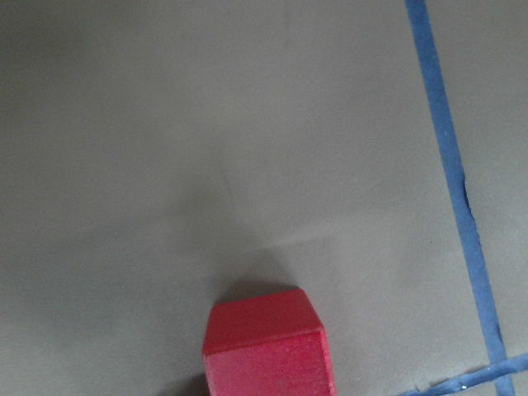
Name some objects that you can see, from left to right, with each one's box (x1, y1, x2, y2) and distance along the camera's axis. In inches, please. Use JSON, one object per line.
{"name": "red cube", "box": [203, 289, 337, 396], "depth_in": 5.8}
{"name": "blue tape", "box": [401, 354, 528, 396], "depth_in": 8.4}
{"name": "blue tape", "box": [406, 0, 515, 396], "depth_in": 7.6}

